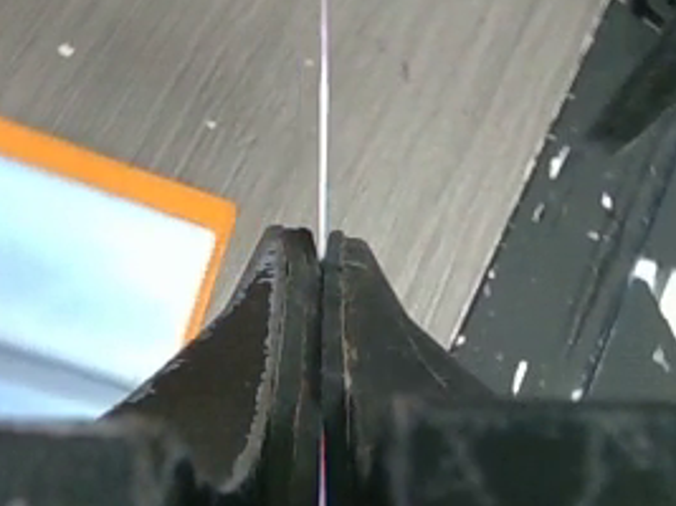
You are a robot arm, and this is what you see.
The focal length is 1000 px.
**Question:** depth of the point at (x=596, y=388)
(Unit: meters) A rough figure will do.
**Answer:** 0.42 m.

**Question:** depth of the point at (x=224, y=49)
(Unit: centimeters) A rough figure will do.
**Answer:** 39 cm.

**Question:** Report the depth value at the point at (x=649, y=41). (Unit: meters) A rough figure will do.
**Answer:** 0.46 m.

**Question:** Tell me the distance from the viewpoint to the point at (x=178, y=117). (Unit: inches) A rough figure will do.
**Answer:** 15 in.

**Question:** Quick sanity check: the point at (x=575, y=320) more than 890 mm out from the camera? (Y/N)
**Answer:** N.

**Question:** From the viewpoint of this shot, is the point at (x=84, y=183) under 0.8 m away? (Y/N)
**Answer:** Y.

